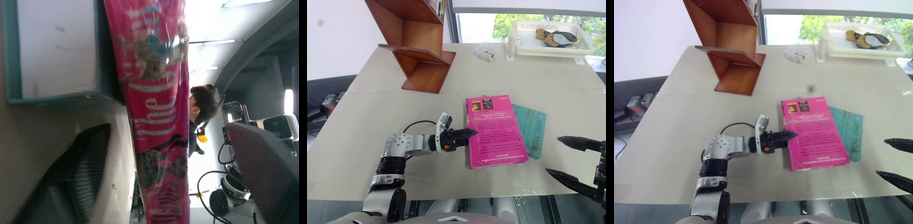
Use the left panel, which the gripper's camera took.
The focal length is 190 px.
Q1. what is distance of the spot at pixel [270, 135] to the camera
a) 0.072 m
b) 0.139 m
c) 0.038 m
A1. a

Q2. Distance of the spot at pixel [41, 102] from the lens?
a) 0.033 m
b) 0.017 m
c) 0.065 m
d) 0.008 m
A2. c

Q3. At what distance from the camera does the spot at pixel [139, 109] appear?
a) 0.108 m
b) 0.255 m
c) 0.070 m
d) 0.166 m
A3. c

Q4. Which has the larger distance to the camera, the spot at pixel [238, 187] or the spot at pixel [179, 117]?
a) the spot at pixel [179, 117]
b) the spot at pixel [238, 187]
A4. b

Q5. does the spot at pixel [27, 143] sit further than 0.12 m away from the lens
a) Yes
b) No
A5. b

